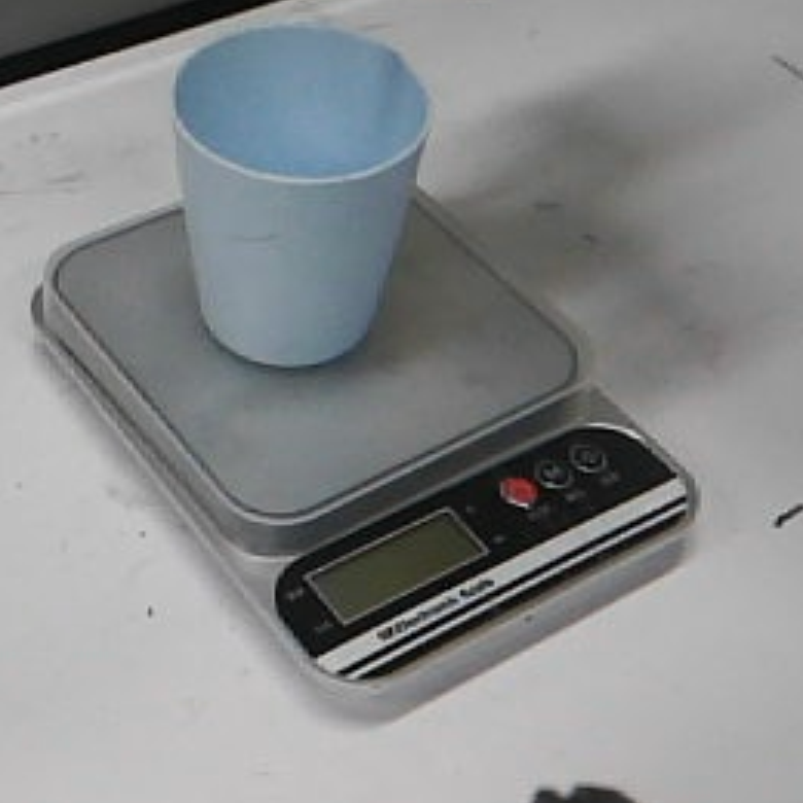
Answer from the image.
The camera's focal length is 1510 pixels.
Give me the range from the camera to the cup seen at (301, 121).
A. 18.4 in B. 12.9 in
A. 18.4 in

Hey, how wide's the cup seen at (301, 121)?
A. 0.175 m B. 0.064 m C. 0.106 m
B. 0.064 m

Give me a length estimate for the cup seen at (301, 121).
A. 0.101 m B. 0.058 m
A. 0.101 m

